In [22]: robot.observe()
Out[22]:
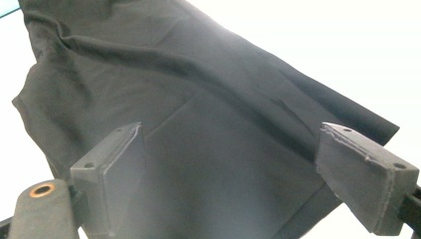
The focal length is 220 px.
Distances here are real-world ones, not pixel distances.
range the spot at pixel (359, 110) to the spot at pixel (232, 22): 165 mm
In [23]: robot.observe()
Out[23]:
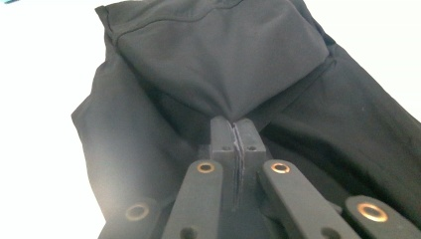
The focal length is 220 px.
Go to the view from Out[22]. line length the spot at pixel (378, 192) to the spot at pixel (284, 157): 73 mm
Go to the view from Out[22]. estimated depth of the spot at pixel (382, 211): 64 mm
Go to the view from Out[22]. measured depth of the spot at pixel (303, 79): 175 mm
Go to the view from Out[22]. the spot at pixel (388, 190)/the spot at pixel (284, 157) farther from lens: The spot at pixel (284, 157)
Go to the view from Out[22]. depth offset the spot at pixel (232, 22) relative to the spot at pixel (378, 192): 186 mm
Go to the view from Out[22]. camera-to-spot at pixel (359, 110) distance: 151 mm
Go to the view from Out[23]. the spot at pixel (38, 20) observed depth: 242 mm
